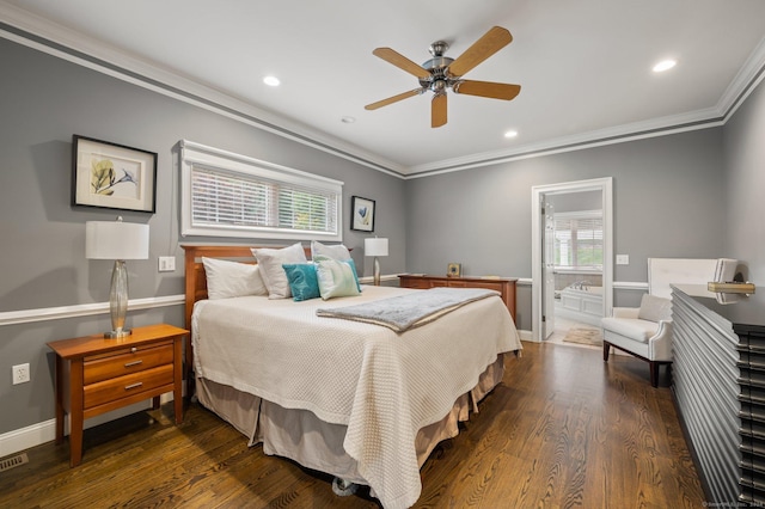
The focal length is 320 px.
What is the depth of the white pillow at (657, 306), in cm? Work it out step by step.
Endpoints: (640, 305), (671, 313)
True span ≈ 32.6 cm
Span in pixels = √((671 - 640)² + (313 - 305)²) = 32 px
Depth = focal length × true span / span in pixels = 320 × 32.6 / 32 = 326.0 cm
